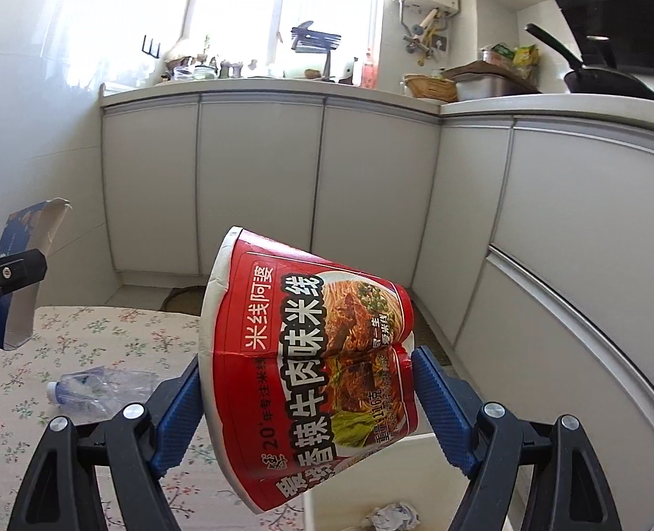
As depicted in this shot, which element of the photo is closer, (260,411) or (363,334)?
(260,411)

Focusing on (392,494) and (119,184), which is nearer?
(392,494)

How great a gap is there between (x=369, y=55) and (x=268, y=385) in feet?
5.358

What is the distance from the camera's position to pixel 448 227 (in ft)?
2.772

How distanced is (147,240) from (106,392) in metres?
0.797

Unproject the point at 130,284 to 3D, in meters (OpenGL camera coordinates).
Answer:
(-0.815, -0.070, -1.017)

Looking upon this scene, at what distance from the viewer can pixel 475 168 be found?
0.687 meters

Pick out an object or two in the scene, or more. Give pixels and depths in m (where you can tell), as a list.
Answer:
- crushed clear plastic bottle (103, 389)
- red instant rice-noodle cup (315, 360): 0.096 m
- white trash bin (418, 503): 0.350 m

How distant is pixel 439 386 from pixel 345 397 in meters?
0.034

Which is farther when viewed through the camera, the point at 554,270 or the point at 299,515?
the point at 554,270

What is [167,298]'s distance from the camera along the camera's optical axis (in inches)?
38.49

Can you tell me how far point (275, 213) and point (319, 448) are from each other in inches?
35.30

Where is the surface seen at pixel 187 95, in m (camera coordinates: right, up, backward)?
(-0.437, 0.549, -0.742)

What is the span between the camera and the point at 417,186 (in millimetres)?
942

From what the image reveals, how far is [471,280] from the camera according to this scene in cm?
70.8

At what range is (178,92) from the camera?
724mm

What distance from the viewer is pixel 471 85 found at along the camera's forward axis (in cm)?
66.0

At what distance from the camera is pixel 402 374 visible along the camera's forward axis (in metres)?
0.108
